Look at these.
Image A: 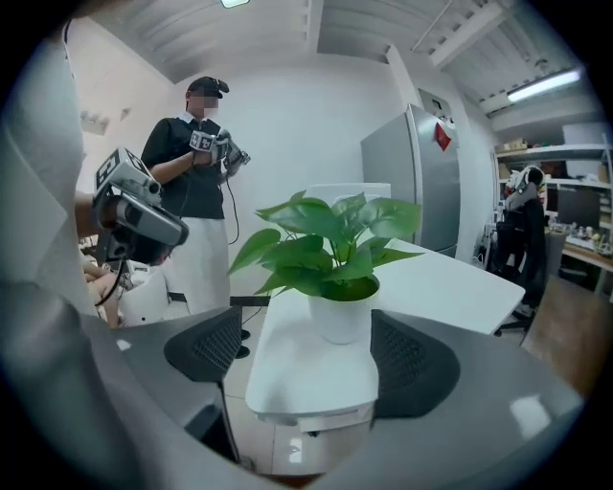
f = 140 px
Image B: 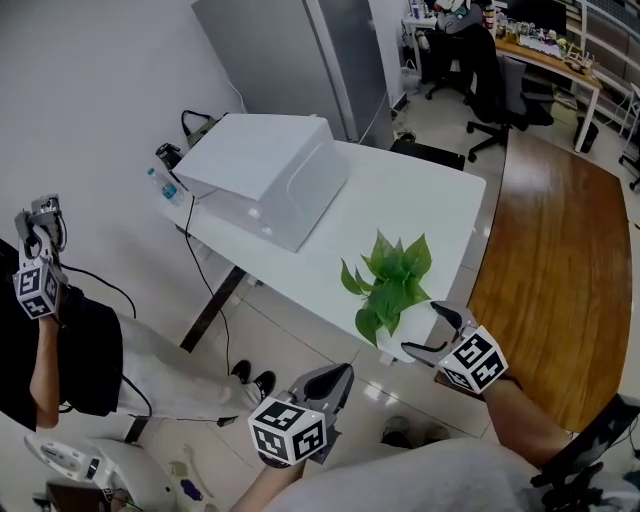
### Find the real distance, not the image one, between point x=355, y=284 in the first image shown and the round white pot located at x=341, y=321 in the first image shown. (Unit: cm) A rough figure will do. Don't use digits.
Five centimetres.

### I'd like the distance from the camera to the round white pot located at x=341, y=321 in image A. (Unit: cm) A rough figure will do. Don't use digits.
Seventeen centimetres.

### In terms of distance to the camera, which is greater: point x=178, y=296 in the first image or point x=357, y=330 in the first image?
Point x=178, y=296 in the first image.

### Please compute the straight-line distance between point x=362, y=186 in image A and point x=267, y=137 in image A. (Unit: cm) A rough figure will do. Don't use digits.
One hundred seven centimetres.

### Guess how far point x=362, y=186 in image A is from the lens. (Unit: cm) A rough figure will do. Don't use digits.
Forty-five centimetres.

